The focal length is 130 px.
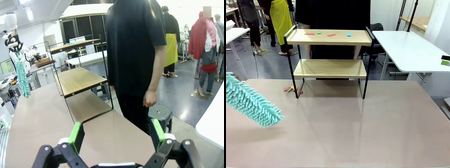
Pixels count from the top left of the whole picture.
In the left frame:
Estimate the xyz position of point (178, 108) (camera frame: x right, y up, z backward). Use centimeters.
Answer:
(100.5, -32.7, -169.1)

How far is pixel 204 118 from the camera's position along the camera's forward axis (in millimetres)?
429

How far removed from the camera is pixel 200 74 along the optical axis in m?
1.860

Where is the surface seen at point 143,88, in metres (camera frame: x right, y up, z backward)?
(0.178, -0.010, -0.703)

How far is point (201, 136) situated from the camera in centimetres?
36.5

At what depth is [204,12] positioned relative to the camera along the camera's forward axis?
4.541 feet

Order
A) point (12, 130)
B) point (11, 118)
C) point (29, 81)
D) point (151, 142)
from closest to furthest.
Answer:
point (151, 142) < point (12, 130) < point (11, 118) < point (29, 81)

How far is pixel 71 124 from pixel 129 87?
38.7cm

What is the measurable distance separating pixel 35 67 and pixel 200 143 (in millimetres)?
3111

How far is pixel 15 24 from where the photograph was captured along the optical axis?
24.22 inches

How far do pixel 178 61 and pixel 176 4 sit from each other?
288.4cm

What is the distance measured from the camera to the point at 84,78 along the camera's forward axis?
627mm

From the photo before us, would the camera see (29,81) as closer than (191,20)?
Yes

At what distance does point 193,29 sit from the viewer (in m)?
1.610

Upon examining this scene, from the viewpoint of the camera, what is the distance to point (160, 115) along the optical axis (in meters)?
1.117

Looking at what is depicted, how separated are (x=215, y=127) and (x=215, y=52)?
1.855 meters

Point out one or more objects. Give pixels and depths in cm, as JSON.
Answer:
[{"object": "person", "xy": [134, 52], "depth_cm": 62.5}]

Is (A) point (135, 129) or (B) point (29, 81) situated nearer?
(A) point (135, 129)
